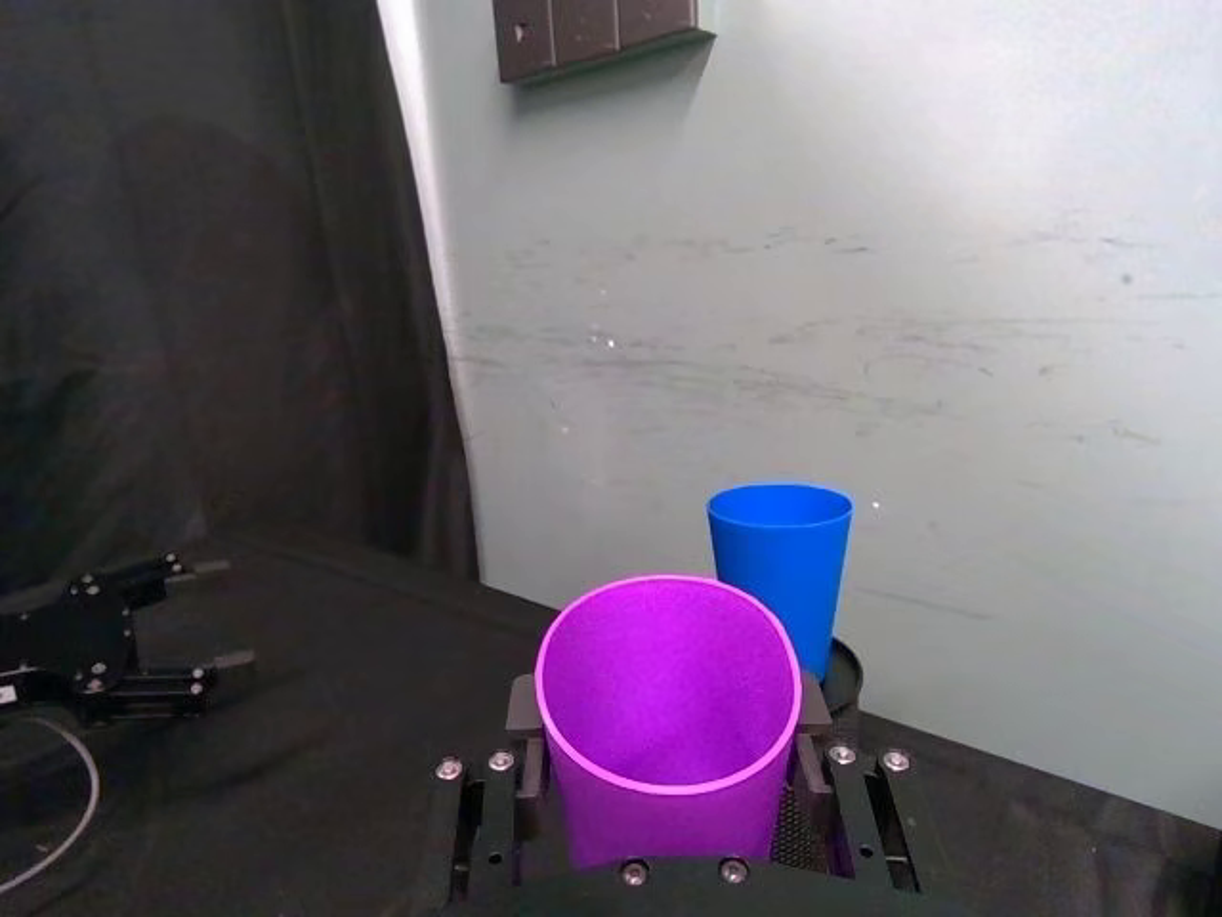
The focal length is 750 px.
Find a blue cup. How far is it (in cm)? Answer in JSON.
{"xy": [781, 566], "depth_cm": 30.9}
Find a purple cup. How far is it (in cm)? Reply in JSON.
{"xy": [667, 723], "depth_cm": 17.7}
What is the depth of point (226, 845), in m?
0.391
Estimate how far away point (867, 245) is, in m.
0.663
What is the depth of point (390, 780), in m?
0.435
